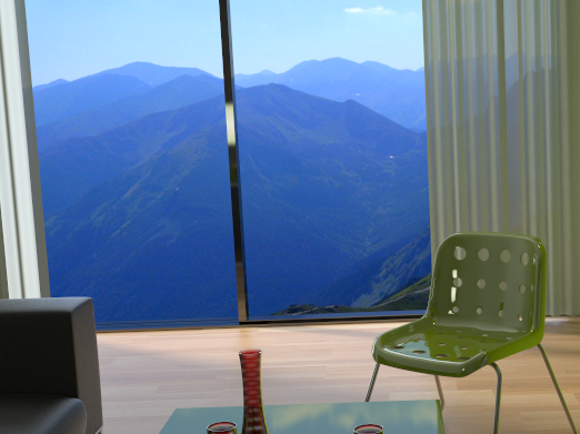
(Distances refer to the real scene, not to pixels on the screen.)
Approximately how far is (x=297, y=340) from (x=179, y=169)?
6673mm

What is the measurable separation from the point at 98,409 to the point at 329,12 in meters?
8.59

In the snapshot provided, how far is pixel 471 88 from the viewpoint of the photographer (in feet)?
17.1

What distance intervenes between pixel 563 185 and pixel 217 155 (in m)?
6.88

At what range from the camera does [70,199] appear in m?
11.4

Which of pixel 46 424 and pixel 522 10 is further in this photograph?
pixel 522 10

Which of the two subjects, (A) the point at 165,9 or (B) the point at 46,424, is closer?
(B) the point at 46,424

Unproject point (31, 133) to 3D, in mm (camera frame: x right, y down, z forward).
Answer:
(-1399, -452, 5470)

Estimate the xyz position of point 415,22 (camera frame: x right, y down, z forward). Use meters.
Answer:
(1.45, -2.25, 11.34)

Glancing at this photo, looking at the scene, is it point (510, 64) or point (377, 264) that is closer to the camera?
point (510, 64)

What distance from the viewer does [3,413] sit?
3.05 metres

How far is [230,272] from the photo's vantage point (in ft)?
38.9

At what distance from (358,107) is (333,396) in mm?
7658

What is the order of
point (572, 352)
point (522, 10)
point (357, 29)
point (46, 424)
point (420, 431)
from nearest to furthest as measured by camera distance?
point (420, 431) → point (46, 424) → point (572, 352) → point (522, 10) → point (357, 29)

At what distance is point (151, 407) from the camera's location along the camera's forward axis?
13.9 ft

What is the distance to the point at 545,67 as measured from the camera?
5.17 metres

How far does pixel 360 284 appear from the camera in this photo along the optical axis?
1182cm

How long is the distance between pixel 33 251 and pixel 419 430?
133 inches

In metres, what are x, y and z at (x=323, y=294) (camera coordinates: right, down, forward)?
(0.41, 0.94, 11.87)

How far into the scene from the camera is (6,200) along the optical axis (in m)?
5.55

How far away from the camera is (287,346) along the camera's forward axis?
5112 millimetres

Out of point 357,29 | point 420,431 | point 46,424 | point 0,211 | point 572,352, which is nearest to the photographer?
point 420,431

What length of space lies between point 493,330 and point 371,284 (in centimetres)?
836
